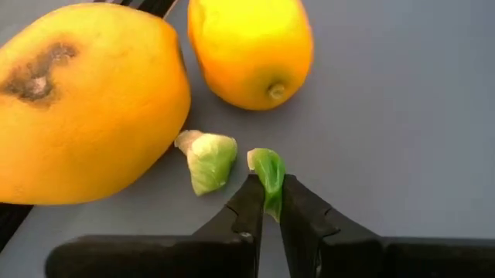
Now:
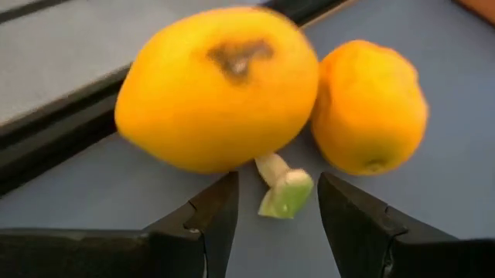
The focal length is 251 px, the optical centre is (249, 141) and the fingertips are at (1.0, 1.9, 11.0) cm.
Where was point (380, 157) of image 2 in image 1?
[274, 80]
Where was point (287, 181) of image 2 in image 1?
[195, 153]
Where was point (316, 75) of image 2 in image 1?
[158, 42]
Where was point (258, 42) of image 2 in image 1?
[53, 48]
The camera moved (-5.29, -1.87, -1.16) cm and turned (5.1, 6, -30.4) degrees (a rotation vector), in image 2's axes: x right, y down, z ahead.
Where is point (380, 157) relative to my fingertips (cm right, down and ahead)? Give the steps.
Match in image 1: (274, 80)
Lens distortion: small
Corrected for the turn = (274, 80) rotated by (-5.1, -6, 30.4) degrees = (270, 116)
Disparity in x = 270 - 380 = -110 px
Pixels from centre = 270 - 249 = 21 px
Depth = (focal length × move right - pixels from centre × move ahead) / disparity = (251 × (-5.29) - 21 × (-1.16)) / (-110) = (-1327.79 - (-24.36)) / (-110) = -1303.43 / (-110) = 11.8 cm
Right of the camera = (x - centre x) × depth / focal length = (380 - 249) × 11.8 / 251 = 6.2 cm
Down from the camera = (y - centre y) × depth / focal length = (157 - 141) × 11.8 / 251 = 0.8 cm
From the fingertips = (right, down, depth) - fingertips = (6.2, 0.8, 11.8) - (1.0, 1.9, 11.0) = (5.2, -1.1, 0.8) cm
If I closed now, would that point be between the fingertips? no
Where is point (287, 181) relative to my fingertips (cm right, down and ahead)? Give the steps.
Match in image 1: (195, 153)
Lens distortion: small
Corrected for the turn = (195, 153) rotated by (-5.1, -6, 30.4) degrees = (163, 138)
Disparity in x = 163 - 287 = -124 px
Pixels from centre = 163 - 249 = -86 px
Depth = (focal length × move right - pixels from centre × move ahead) / disparity = (251 × (-5.29) - (-86) × (-1.16)) / (-124) = (-1327.79 - 99.76) / (-124) = -1427.55 / (-124) = 11.5 cm
Right of the camera = (x - centre x) × depth / focal length = (287 - 249) × 11.5 / 251 = 1.7 cm
Down from the camera = (y - centre y) × depth / focal length = (181 - 141) × 11.5 / 251 = 1.8 cm
From the fingertips = (right, down, depth) - fingertips = (1.7, 1.8, 11.5) - (1.0, 1.9, 11.0) = (0.7, -0.1, 0.5) cm
If I closed now, would that point be between the fingertips? maybe
